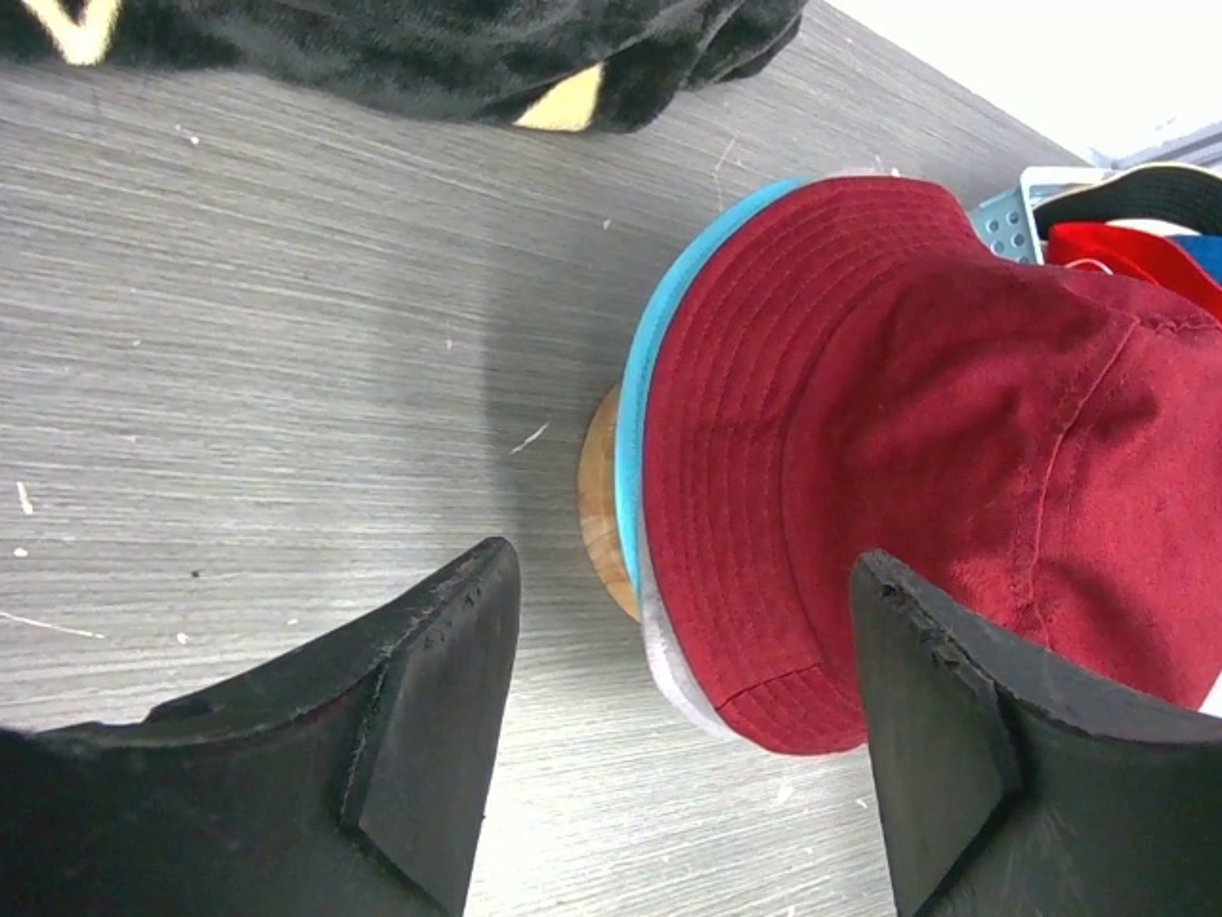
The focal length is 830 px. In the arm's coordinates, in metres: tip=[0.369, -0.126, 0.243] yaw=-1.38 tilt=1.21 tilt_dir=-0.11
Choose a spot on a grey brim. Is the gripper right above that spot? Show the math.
Grey brim: at (676, 667)
Going straight down, the gripper lands at: (332, 613)
Gap right in the picture: about 0.096 m
Gap up in the picture: about -0.020 m
Picture right, in the arm's axes = (cos(yaw), sin(yaw)) = (cos(-1.38), sin(-1.38)) = (0.190, -0.982)
Picture up, in the arm's axes = (-sin(yaw), cos(yaw)) = (0.982, 0.190)
Move = gap right * picture right + gap up * picture up = 0.096 * (0.190, -0.982) + (-0.020) * (0.982, 0.190) = (-0.001, -0.098) m
Goal = tip + move = (0.369, -0.126) + (-0.001, -0.098) = (0.368, -0.224) m
Distance to move = sqrt((-0.001)^2 + (-0.098)^2) = 0.098 m
Lined up (within 0.02 m)? 0.098 >= 0.02, so no
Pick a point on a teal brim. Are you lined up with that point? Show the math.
Teal brim: at (631, 421)
Going straight down, the gripper lands at: (332, 613)
Gap right in the picture: about 0.066 m
Gap up in the picture: about 0.066 m
Picture right, in the arm's axes = (cos(yaw), sin(yaw)) = (cos(-1.38), sin(-1.38)) = (0.190, -0.982)
Picture up, in the arm's axes = (-sin(yaw), cos(yaw)) = (0.982, 0.190)
Move = gap right * picture right + gap up * picture up = 0.066 * (0.190, -0.982) + 0.066 * (0.982, 0.190) = (0.077, -0.052) m
Goal = tip + move = (0.369, -0.126) + (0.077, -0.052) = (0.446, -0.178) m
Distance to move = sqrt(0.077^2 + (-0.052)^2) = 0.093 m
Lined up (within 0.02 m)? 0.093 >= 0.02, so no
